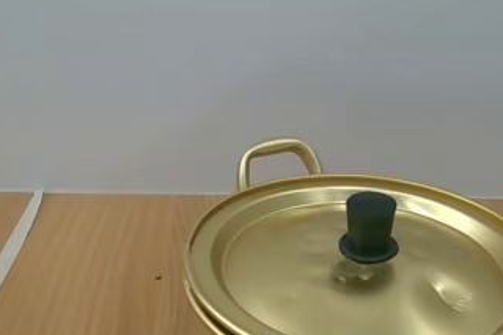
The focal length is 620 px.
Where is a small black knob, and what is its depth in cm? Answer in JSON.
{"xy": [368, 244], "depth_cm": 27.9}
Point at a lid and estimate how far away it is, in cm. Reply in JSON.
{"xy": [351, 276], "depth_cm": 27.3}
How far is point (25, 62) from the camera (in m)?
0.441
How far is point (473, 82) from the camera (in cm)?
45.6
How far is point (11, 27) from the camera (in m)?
0.428
